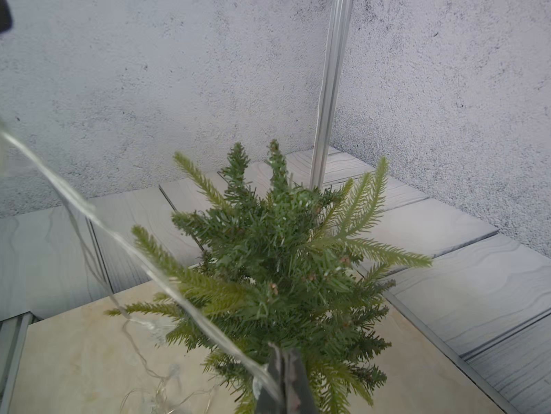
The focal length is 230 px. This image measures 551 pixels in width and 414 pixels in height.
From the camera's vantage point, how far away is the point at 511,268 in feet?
1.189

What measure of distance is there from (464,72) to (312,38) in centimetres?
30.3

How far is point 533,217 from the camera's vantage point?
335 mm

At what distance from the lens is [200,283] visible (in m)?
0.166

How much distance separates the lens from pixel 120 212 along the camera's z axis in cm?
47.9

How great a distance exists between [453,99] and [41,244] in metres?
0.775

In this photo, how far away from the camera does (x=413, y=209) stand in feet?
1.661

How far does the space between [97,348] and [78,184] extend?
283 mm

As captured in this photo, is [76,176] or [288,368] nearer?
[288,368]

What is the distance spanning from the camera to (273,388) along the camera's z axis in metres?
0.069

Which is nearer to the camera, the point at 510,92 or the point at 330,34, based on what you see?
the point at 510,92

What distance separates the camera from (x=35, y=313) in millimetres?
474

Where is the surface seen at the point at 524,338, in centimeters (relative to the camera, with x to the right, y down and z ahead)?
(41.6, 20.3, 35.3)

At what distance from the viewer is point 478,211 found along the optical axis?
398 mm

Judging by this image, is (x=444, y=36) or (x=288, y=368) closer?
(x=288, y=368)

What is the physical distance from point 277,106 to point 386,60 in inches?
9.55

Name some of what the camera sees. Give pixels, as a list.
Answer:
- strand [160,279]

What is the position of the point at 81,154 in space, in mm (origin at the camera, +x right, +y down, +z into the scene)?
(-324, -81, 408)
